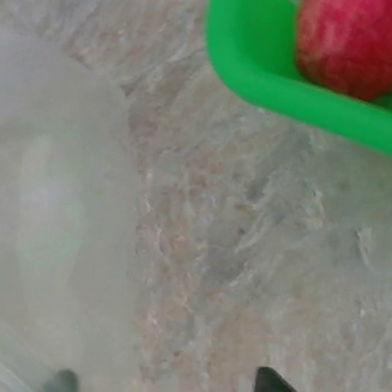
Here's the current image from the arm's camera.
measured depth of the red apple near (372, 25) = 237 millimetres
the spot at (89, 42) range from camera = 481 millimetres
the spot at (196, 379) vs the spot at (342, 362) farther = the spot at (196, 379)
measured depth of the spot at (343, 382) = 254 millimetres
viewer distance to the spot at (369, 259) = 268 millimetres
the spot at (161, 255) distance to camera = 347 millimetres
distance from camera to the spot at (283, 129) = 324 millimetres
